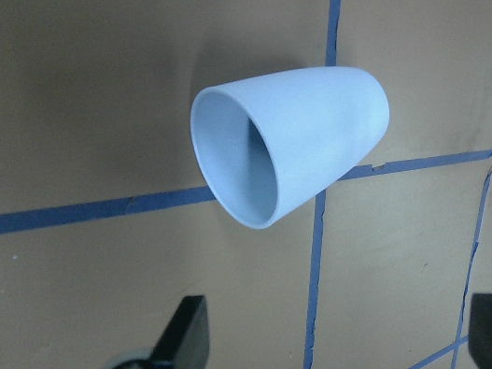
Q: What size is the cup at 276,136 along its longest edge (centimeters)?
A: 11.7cm
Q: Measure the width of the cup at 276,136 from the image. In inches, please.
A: 2.8in
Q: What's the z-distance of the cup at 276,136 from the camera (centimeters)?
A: 20.4cm
